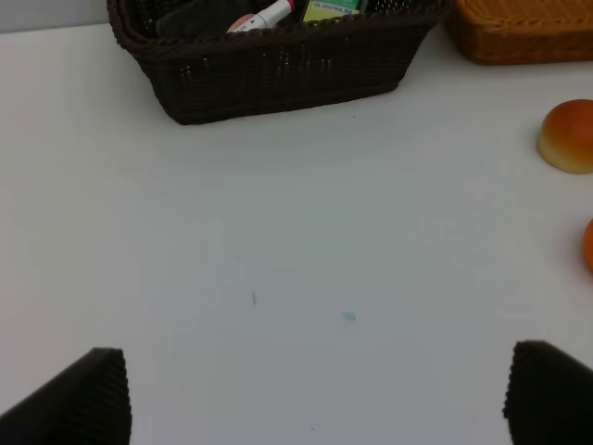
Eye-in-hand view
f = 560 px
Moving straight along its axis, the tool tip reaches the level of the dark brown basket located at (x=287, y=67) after 41.3 centimeters.
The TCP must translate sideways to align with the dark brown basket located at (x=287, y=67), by 1.3 centimeters left.
